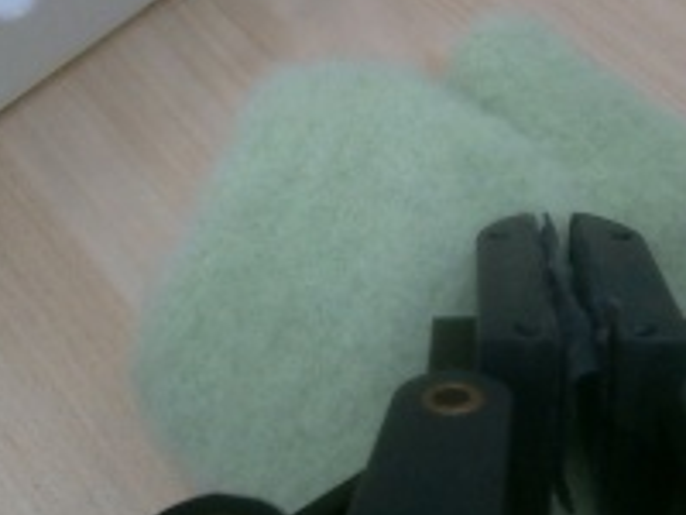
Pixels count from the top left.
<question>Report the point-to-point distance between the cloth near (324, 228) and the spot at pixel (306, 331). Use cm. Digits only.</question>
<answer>1.9</answer>
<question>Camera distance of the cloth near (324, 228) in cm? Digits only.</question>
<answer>13.4</answer>
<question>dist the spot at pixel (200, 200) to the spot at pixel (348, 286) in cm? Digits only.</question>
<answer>3.3</answer>
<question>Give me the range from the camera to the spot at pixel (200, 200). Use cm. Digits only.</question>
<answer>14.2</answer>
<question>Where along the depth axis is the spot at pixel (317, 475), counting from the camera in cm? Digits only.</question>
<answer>9.9</answer>
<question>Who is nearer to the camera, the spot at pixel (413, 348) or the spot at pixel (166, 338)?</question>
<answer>spot at pixel (413, 348)</answer>
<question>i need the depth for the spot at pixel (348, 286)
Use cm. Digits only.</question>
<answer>12.9</answer>
